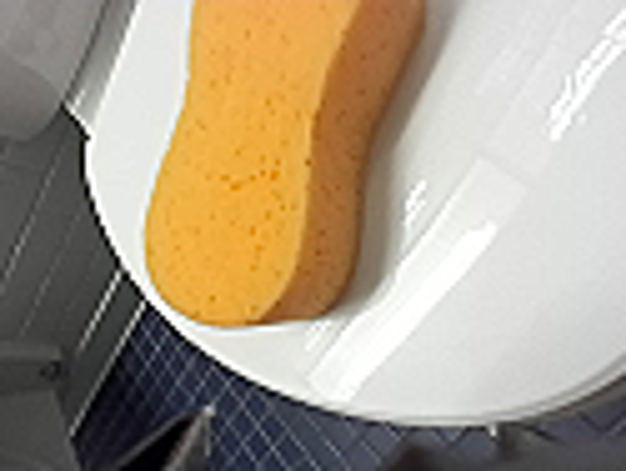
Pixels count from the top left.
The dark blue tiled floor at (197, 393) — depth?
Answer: 953 mm.
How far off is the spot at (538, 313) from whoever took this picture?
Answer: 206 mm.
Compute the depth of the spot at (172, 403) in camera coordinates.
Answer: 992 mm.
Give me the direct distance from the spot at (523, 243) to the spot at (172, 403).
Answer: 969 mm.
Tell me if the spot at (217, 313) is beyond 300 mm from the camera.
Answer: No.
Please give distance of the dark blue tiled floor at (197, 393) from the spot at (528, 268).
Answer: 890 mm.
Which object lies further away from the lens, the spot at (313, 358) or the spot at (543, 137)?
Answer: The spot at (313, 358).
